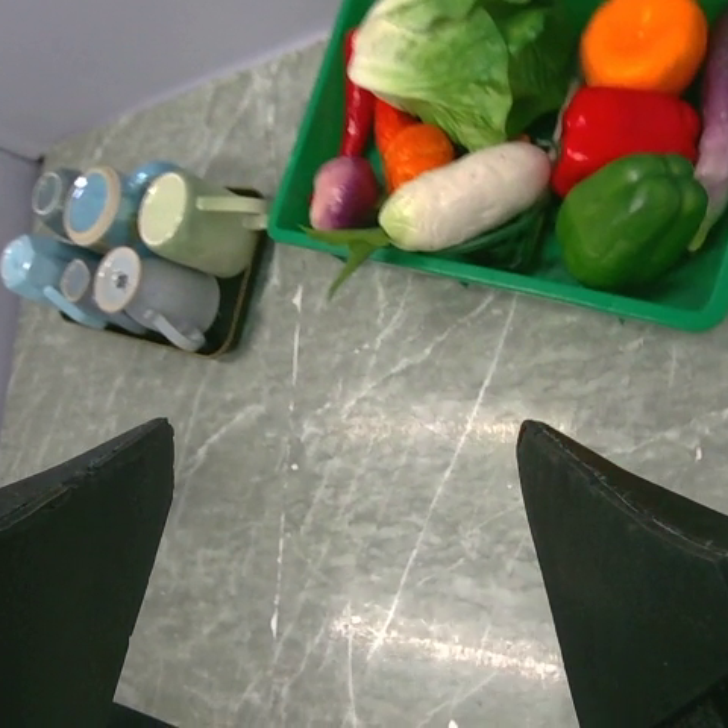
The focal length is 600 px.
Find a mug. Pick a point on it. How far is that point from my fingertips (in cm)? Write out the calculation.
Where the fingertips would meet: at (345, 434), depth ≈ 14.9 cm
Mug: at (175, 299), depth ≈ 58.8 cm
Forward = object depth - fingertip depth = 58.8 - 14.9 = 43.9 cm
Right of the fingertips ≈ -18.4 cm
Down from the fingertips ≈ -7.9 cm
Distance = sqrt(forward^2 + right^2 + down^2) = sqrt(43.9^2 + (-18.4)^2 + (-7.9)^2) = 48.3 cm
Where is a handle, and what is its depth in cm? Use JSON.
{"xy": [191, 342], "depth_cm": 60.0}
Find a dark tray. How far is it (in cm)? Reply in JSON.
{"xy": [225, 332], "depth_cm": 61.9}
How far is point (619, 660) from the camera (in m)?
0.09
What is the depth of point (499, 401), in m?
0.46
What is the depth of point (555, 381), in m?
0.44
